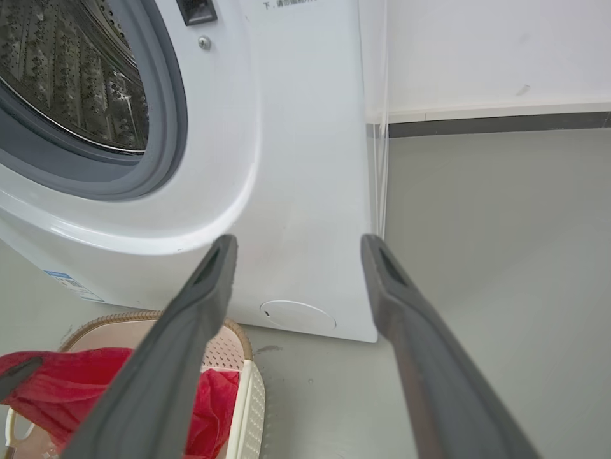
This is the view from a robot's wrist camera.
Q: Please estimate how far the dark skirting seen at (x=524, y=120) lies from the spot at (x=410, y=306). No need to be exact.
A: It's about 895 millimetres.
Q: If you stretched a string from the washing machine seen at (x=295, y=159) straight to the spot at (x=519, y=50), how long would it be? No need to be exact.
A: 706 millimetres or so.
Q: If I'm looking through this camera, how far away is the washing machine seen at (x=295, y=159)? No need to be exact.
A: 243 millimetres or so.
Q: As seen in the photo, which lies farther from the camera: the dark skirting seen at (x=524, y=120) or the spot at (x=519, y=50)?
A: Looks like the dark skirting seen at (x=524, y=120).
